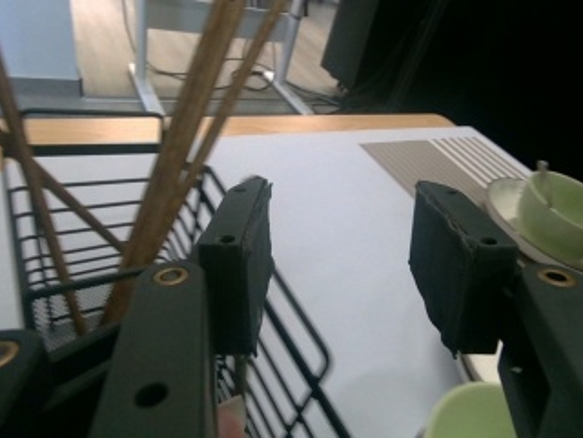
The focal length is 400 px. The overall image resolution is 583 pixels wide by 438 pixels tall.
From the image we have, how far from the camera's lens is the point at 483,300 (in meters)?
0.076

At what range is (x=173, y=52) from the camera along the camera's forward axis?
2.275 meters

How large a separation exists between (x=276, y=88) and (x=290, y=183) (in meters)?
1.914

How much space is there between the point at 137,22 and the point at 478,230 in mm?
1960

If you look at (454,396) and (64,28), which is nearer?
(454,396)

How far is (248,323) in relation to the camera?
83 mm

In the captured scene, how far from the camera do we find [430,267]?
9.3 cm

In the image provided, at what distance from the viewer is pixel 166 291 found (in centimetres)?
7.0

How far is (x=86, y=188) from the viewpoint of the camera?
14.54 inches

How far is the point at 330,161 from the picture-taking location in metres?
0.515

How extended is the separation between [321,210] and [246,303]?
0.353 m

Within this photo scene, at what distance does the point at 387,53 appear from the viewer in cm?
186.8

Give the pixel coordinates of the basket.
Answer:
(48, 274)

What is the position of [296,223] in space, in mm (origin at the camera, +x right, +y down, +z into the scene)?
(5, 5, 404)

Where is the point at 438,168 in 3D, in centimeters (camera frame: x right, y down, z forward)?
(22.0, -7.5, 57.8)

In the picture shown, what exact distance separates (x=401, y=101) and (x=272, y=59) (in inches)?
43.81

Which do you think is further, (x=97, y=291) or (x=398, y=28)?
(x=398, y=28)

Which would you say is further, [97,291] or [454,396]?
[97,291]

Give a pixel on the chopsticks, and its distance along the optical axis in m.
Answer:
[195, 110], 0.214 m
